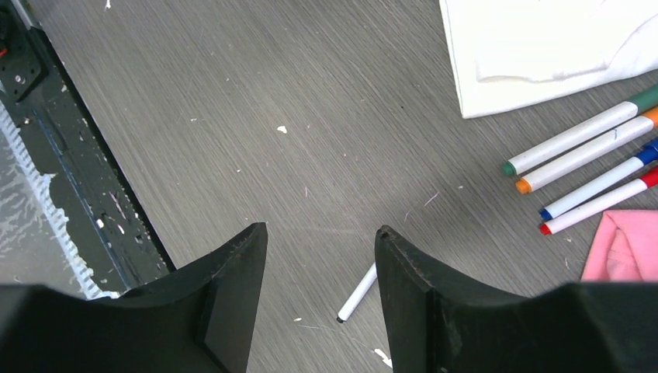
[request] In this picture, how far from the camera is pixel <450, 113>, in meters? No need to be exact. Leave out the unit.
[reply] 0.28
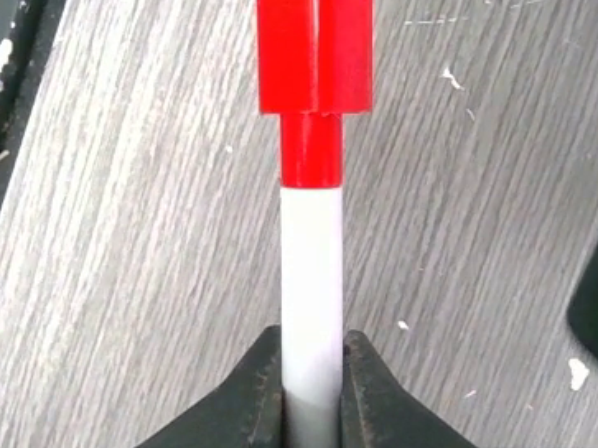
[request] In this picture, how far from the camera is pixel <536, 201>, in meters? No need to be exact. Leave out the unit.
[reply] 0.23
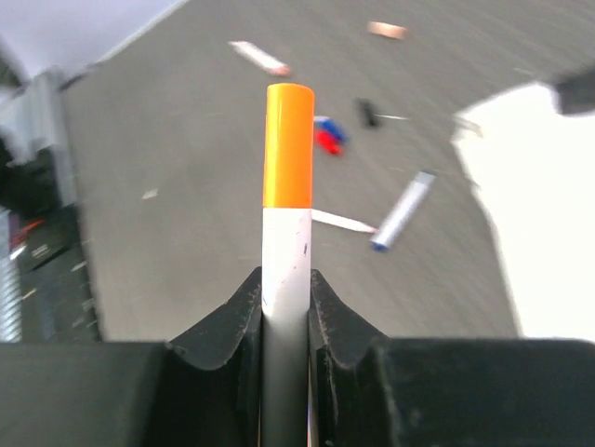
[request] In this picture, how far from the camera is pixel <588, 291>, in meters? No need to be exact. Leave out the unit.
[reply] 0.25
